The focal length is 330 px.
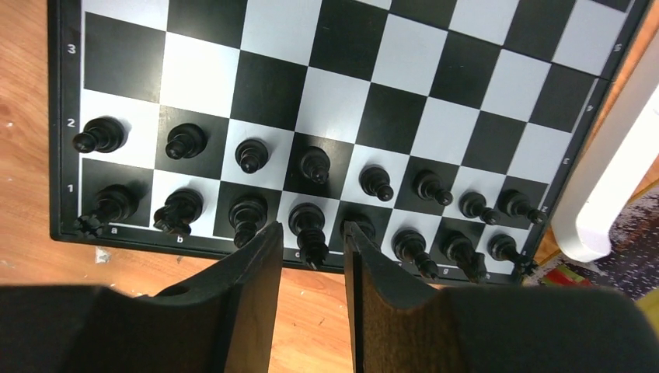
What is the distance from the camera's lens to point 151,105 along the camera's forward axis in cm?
15.2

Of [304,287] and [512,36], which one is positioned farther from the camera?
[304,287]

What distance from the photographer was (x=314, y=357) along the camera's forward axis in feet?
0.781

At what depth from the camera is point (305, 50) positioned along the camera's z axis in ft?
0.508

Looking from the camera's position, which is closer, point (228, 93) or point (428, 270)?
point (228, 93)

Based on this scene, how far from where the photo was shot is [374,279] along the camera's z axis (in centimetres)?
8.1

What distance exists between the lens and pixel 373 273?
0.086m

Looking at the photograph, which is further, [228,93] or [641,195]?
[641,195]

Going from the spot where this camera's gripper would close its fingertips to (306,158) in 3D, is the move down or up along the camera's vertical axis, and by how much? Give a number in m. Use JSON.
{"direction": "up", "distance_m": 0.033}

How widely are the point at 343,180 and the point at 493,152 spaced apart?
8.8 centimetres

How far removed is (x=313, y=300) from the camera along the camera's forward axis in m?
0.222

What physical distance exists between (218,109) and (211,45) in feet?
0.093

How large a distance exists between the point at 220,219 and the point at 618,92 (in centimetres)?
25.2

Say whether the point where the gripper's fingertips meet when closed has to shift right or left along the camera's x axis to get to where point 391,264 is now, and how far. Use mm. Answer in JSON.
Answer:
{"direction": "right", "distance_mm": 24}

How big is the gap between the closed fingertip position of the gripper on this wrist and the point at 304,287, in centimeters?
8.3

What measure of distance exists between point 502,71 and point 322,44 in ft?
0.314

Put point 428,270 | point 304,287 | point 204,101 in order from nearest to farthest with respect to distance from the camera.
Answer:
point 204,101, point 428,270, point 304,287

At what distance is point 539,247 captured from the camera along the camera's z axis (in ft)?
0.787

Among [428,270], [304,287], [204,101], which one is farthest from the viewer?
[304,287]

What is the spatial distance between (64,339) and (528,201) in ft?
0.720

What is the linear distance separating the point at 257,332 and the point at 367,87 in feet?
0.395

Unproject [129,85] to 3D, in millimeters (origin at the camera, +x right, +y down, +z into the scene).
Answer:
(-88, -44, 148)

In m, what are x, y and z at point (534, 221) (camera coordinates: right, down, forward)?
(0.115, 0.020, 0.183)

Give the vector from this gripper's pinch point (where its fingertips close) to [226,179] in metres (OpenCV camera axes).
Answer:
(-0.044, -0.022, 0.019)

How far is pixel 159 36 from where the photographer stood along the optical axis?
144 mm

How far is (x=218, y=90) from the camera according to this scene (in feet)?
0.507

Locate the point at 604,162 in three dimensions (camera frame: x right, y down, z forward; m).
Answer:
(0.172, -0.014, 0.205)
